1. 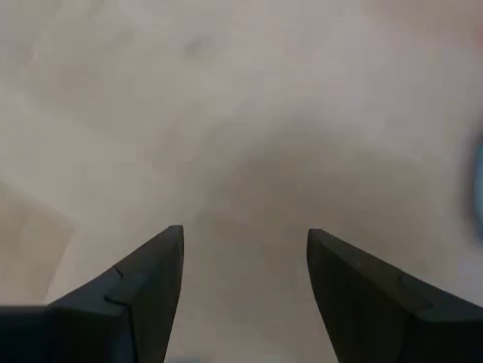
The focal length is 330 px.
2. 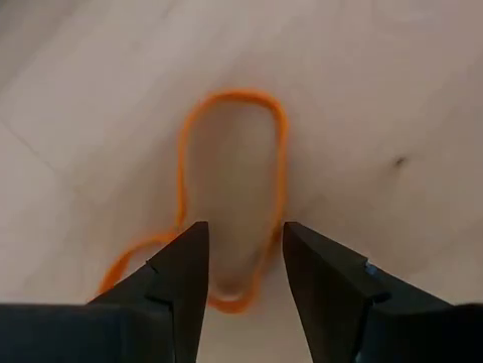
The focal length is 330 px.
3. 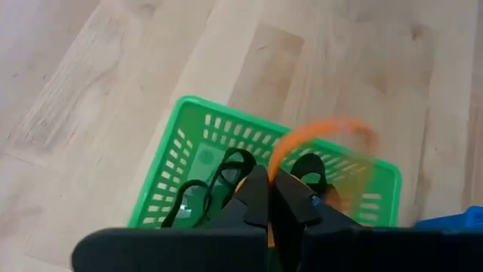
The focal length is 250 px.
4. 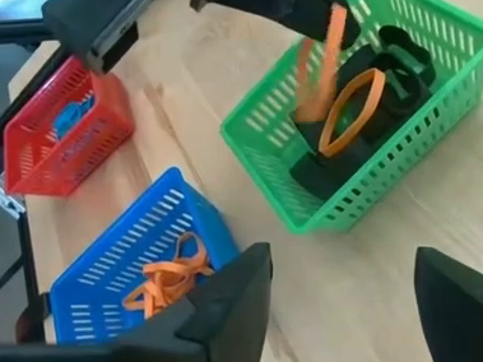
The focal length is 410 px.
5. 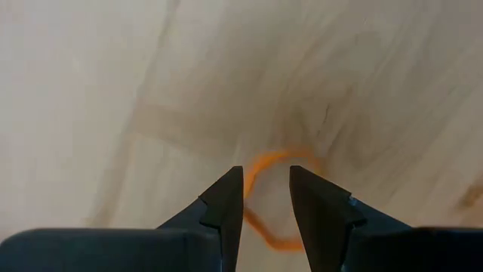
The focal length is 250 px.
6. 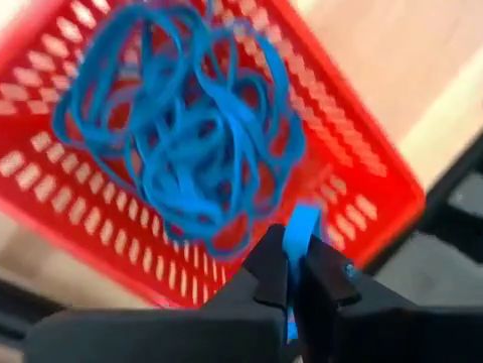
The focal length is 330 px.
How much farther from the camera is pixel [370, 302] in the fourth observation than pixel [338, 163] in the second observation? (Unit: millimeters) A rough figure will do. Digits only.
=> 135
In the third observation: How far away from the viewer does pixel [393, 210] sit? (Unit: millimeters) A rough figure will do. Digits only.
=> 151
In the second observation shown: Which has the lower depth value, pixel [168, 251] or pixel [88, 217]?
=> pixel [168, 251]
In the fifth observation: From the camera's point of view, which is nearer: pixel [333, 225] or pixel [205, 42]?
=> pixel [333, 225]
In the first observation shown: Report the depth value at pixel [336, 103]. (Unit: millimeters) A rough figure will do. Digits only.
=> 130
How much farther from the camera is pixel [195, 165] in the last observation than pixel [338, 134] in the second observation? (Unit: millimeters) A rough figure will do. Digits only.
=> 37
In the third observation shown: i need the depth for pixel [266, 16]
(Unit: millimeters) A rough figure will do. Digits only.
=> 241
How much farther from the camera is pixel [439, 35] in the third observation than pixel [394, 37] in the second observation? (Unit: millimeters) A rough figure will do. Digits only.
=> 168
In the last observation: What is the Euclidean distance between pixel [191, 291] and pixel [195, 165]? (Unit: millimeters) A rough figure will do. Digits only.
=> 60
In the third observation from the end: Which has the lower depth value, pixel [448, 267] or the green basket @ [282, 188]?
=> pixel [448, 267]
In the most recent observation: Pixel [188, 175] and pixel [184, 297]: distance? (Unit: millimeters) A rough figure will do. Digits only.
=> 55
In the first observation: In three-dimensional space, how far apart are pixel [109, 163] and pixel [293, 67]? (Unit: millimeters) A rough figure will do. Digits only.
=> 90
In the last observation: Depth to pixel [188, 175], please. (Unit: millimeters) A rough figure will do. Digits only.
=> 141
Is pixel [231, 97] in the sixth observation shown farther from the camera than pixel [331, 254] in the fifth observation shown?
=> Yes
